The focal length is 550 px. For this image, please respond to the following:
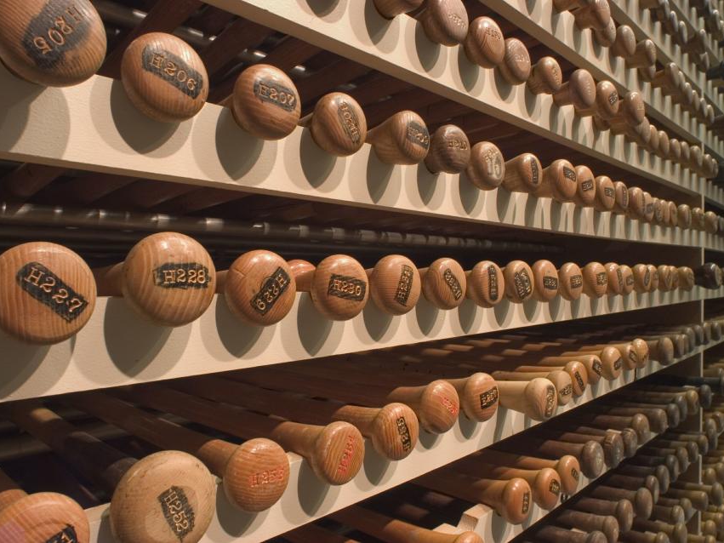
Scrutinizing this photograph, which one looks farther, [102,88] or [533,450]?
[533,450]

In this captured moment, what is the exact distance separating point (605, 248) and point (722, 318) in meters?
0.55

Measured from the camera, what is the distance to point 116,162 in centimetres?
38

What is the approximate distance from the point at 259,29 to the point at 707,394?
1.36 m

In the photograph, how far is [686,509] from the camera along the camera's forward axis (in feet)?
4.06

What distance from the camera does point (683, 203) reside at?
148cm

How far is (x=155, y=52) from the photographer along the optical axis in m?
0.35

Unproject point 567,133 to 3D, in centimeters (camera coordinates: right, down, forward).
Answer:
(32, -22, 87)

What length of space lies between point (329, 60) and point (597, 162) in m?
0.77

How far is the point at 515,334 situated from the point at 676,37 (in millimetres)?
748

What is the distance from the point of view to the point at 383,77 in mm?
729

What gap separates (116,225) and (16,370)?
26 cm

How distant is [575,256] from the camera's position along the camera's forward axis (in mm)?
1410

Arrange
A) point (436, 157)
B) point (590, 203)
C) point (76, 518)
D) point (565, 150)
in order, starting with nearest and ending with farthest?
1. point (76, 518)
2. point (436, 157)
3. point (590, 203)
4. point (565, 150)

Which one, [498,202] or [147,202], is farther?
[498,202]

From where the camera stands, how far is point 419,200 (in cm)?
62

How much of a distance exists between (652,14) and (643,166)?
33 cm

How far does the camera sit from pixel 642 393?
1.32 meters

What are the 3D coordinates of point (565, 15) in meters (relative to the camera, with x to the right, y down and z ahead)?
(0.30, -0.38, 0.84)

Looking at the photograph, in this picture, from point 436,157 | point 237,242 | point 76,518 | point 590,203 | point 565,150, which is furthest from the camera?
point 565,150

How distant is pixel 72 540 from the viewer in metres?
0.32

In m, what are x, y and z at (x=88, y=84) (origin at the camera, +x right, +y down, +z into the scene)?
(-0.18, -0.12, 0.36)

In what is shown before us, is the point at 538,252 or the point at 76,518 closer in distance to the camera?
the point at 76,518
